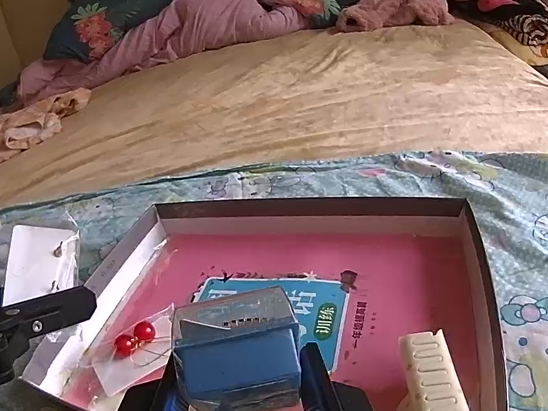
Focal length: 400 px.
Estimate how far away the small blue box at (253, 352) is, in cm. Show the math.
Real size ≈ 3.2 cm
Edge pixels: (177, 368), (297, 343)
Size in pixels = √((297 − 177)² + (368 − 343)²) = 123 px
Depth = focal length × real size ÷ size in pixels = 400 × 3.2 ÷ 123 = 10.4 cm
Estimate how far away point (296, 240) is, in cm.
35.5
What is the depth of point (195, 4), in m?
1.275
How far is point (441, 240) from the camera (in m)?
0.309
